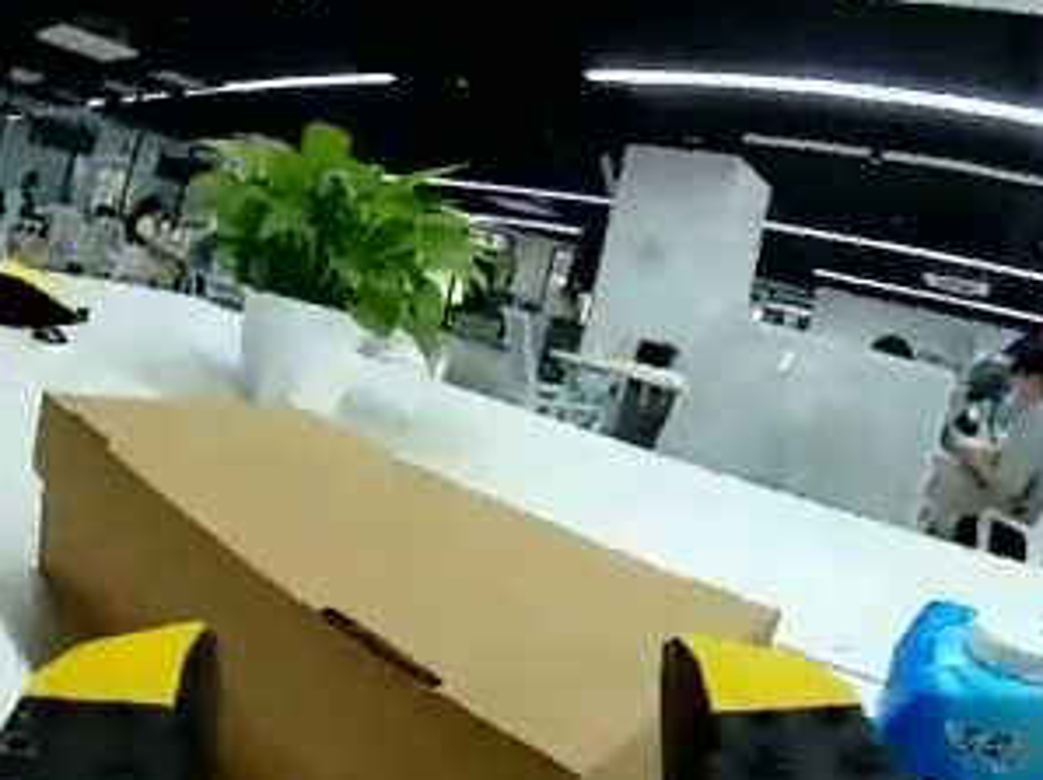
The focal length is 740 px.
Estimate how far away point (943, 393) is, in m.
0.919
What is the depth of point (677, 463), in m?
1.083
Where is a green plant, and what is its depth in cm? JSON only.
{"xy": [313, 225], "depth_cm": 81.0}
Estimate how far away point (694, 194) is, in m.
5.624
